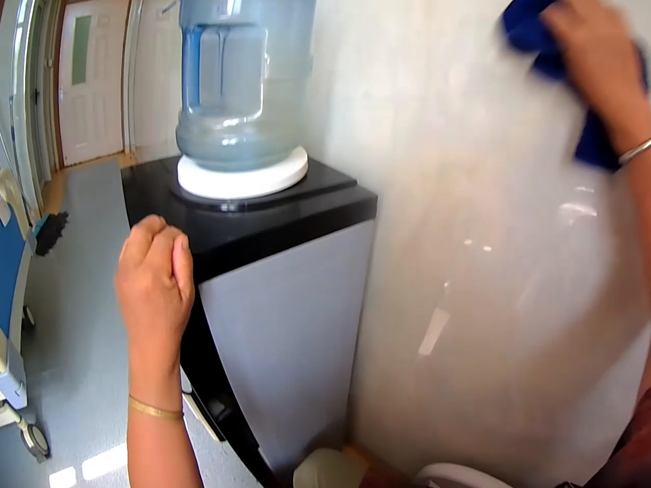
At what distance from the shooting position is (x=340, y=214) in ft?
1.237

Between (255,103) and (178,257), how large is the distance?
18.2 cm

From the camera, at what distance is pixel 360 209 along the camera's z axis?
399mm

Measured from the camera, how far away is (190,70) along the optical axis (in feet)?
0.959

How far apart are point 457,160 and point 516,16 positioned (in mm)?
200

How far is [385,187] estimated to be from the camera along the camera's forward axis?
0.475 metres

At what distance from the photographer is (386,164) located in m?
0.460

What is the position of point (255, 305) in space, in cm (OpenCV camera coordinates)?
(-8.4, 7.1, 36.2)

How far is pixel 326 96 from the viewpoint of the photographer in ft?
1.701

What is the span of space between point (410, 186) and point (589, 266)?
0.273m

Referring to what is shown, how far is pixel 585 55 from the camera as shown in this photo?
0.160 m

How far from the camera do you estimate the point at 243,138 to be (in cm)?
37.4

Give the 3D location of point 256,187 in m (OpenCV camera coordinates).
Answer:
(-0.088, -0.068, 0.384)

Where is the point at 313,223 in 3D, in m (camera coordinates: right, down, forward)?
(-0.014, -0.023, 0.360)

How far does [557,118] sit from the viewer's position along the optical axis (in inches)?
9.81
